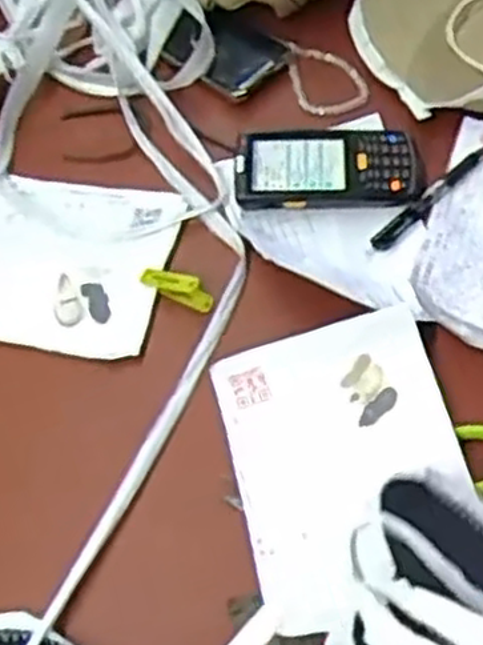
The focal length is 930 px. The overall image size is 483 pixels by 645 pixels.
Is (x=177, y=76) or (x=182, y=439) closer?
(x=182, y=439)

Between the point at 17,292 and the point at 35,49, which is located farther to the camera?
the point at 35,49

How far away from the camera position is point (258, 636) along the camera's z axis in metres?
0.471

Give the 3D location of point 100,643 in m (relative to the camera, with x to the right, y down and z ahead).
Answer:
(-0.084, 0.193, 0.597)

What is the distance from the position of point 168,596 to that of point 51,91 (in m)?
0.451

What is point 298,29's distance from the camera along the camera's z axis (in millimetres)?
822

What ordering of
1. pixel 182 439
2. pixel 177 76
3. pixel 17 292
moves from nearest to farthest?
pixel 182 439
pixel 17 292
pixel 177 76

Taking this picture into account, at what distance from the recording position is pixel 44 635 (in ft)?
1.949

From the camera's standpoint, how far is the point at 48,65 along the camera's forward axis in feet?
2.732

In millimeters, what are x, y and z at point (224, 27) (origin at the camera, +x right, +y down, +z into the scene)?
(-16, -263, 817)

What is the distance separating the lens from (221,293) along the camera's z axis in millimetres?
706

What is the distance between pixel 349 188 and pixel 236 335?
156mm

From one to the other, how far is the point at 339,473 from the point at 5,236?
33.8 cm

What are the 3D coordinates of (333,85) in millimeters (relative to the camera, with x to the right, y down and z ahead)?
(80, -208, 801)

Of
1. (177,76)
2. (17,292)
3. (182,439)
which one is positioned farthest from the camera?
(177,76)

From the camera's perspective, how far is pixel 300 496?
0.611 metres

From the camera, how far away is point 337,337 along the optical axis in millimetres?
652

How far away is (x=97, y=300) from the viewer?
28.46 inches

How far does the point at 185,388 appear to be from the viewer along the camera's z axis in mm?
674

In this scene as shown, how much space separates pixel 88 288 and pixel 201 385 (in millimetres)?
125

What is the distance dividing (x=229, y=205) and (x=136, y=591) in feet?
0.976

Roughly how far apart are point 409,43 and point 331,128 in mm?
104

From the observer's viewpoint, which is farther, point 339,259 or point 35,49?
point 35,49
